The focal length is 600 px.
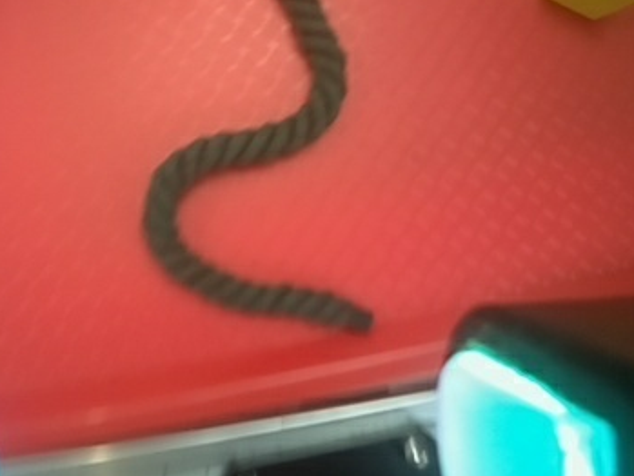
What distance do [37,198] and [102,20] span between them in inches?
2.87

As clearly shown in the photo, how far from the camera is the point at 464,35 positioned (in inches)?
9.43

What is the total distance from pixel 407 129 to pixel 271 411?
118 millimetres

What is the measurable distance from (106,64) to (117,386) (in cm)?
12.2

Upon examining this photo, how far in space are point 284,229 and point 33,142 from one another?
101 millimetres

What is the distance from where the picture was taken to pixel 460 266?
0.794 ft

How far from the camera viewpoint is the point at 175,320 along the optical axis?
8.79 inches

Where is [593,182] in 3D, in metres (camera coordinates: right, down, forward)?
(0.110, -0.022, 0.251)

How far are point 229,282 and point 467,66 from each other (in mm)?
125

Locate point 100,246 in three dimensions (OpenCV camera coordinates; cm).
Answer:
(-8.0, 0.4, 21.7)

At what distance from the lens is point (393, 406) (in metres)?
0.23

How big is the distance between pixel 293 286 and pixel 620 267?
13.2cm

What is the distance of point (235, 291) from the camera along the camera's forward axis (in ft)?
0.73

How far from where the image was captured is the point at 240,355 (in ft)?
0.75

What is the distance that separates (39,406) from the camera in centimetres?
21.4

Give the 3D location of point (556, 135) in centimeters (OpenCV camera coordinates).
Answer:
(9.5, -4.1, 24.8)

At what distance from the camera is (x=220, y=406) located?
0.717 ft

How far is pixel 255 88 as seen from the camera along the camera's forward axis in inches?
8.88
